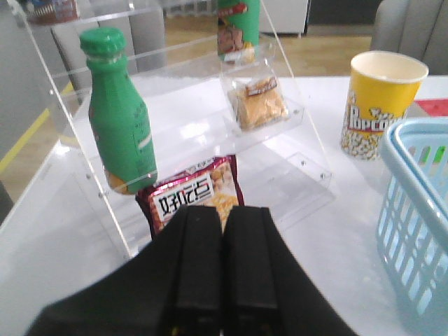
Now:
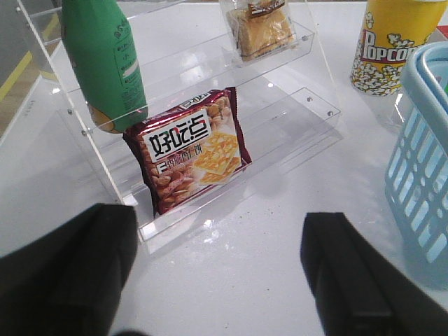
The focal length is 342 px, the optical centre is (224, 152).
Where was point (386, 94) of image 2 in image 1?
[374, 159]
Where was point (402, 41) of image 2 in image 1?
[382, 114]
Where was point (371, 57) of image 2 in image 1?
[357, 126]
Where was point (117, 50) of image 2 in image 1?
[135, 127]
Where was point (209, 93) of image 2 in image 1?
[212, 160]
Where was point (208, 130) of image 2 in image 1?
[211, 192]
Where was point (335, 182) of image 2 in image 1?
[330, 240]
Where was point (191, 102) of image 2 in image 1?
[196, 168]
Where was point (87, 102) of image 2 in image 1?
[104, 168]
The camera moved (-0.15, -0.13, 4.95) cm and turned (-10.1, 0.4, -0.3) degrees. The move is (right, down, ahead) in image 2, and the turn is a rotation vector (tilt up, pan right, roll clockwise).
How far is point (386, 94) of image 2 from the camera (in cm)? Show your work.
Match in image 1: (374, 159)
Lens distortion: small
Corrected for the turn = (374, 159) rotated by (10.1, -0.4, 0.3) degrees = (373, 99)
Disparity in x = 373 - 386 = -13 px
Pixels from centre = 373 - 224 = 149 px
Depth = (focal length × move right - pixels from centre × move ahead) / disparity = (342 × (-0.15) - 149 × 4.95) / (-13) = (-51.3 - 737.55) / (-13) = -788.85 / (-13) = 60.7 cm
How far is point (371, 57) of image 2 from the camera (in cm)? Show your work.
Match in image 1: (357, 126)
Lens distortion: small
Corrected for the turn = (357, 126) rotated by (10.1, -0.4, 0.3) degrees = (358, 65)
Disparity in x = 358 - 371 = -13 px
Pixels from centre = 358 - 224 = 134 px
Depth = (focal length × move right - pixels from centre × move ahead) / disparity = (342 × (-0.15) - 134 × 4.95) / (-13) = (-51.3 - 663.3) / (-13) = -714.6 / (-13) = 55.0 cm
